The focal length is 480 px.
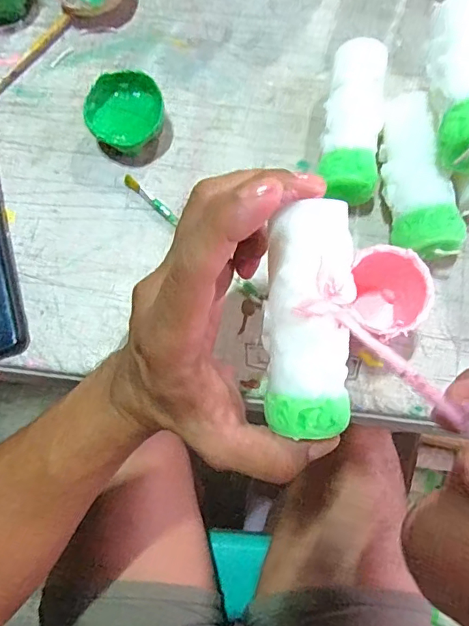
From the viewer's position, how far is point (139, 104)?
0.35m

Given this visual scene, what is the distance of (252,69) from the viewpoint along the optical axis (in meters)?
0.38

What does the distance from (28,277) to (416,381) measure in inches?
10.44

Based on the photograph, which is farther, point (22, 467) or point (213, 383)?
point (22, 467)

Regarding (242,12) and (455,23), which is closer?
(455,23)

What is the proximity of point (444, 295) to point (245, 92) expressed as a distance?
8.23 inches

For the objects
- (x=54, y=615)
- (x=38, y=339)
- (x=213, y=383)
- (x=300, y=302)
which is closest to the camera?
(x=300, y=302)

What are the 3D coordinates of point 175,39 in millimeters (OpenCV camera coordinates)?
(-46, -213, 390)

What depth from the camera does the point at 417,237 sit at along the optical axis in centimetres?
30.4

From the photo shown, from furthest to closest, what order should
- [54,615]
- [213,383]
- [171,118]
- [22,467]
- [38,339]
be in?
[54,615] → [171,118] → [38,339] → [22,467] → [213,383]

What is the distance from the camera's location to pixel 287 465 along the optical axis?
0.22 meters

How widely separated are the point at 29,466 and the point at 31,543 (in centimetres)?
5.4

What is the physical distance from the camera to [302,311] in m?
0.21

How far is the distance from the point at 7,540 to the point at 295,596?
1.114 feet

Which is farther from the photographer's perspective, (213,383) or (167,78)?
(167,78)

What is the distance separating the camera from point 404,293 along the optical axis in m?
0.31

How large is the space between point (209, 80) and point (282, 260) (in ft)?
0.74

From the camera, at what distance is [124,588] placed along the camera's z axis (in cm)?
48.3

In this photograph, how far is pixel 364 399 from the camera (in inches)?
12.44

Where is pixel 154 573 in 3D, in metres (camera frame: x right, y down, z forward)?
(-0.085, 0.278, 0.499)

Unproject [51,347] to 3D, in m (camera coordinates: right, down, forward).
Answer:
(-0.123, 0.023, 0.321)

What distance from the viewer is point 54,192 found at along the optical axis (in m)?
0.35

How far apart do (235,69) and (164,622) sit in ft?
1.73
